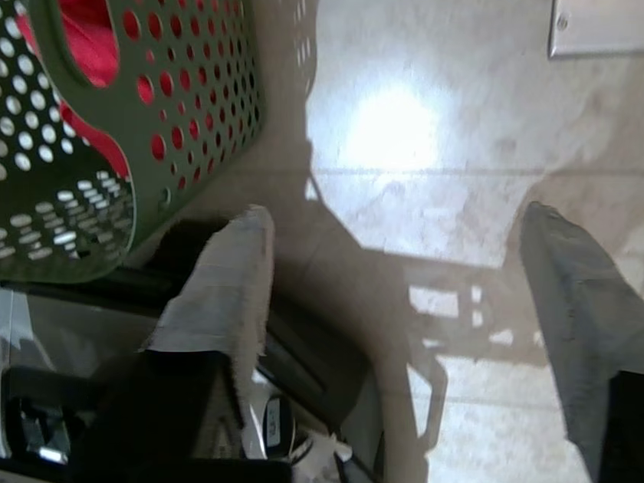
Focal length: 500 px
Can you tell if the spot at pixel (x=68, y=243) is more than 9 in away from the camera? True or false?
true
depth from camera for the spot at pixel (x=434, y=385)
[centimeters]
73.0 cm
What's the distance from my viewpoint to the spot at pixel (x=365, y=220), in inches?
25.8 in
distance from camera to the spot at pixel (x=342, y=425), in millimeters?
506 mm
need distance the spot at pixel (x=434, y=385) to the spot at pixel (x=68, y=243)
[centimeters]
52.5 cm
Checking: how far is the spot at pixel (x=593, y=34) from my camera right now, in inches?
19.5 in
